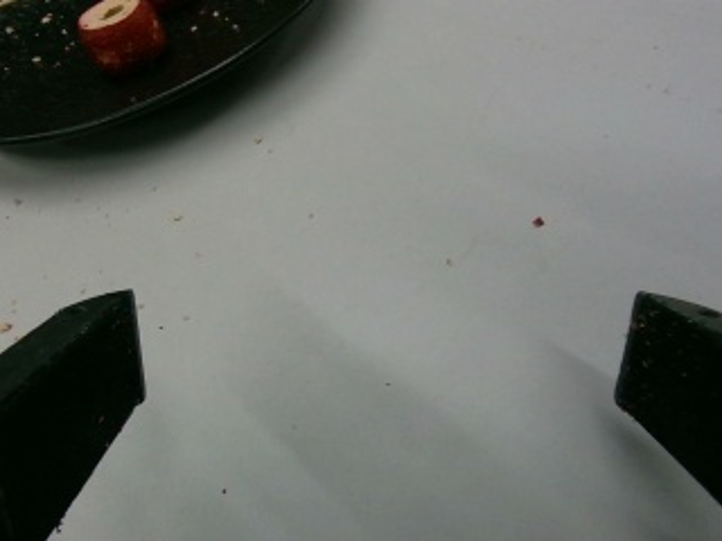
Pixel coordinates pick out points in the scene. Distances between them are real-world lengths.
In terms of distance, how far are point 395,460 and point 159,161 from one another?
0.132 meters

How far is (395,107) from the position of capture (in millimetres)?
169

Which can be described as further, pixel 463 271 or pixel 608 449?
pixel 463 271

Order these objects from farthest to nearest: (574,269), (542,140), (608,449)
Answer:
(542,140) > (574,269) > (608,449)

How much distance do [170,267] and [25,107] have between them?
99 millimetres

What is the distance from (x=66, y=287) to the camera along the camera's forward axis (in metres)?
0.147

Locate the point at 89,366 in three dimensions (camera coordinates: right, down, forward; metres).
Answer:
(-0.040, 0.014, 0.069)

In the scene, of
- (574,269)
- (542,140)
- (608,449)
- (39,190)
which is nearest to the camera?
(608,449)

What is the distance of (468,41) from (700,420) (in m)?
0.152

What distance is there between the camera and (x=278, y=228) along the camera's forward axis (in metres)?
0.147

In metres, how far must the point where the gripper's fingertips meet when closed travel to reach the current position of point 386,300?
0.016

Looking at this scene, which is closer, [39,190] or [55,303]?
[55,303]

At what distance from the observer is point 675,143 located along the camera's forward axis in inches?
5.58

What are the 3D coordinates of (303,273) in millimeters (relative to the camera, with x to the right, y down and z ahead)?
(-16, 1, 137)

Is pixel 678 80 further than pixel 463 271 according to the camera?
Yes

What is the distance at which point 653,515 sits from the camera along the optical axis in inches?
3.73

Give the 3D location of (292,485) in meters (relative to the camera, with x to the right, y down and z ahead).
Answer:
(-0.015, 0.047, 0.107)

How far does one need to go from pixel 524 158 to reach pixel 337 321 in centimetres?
7.4

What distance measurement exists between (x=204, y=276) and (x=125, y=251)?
0.104 ft

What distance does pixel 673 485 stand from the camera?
0.097 m

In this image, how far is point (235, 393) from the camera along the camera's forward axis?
0.395ft

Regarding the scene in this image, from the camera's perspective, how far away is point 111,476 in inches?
4.46

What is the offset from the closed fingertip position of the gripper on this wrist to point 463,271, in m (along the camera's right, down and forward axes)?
(0.024, -0.006, 0.017)

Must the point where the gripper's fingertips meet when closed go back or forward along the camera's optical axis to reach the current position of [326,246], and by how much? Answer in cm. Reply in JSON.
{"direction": "forward", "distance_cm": 2.8}

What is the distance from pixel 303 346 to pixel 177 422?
3.6 cm

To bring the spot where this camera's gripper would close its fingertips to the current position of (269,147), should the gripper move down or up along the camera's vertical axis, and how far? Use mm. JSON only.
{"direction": "up", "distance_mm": 49}

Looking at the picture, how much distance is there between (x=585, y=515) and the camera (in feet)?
0.315
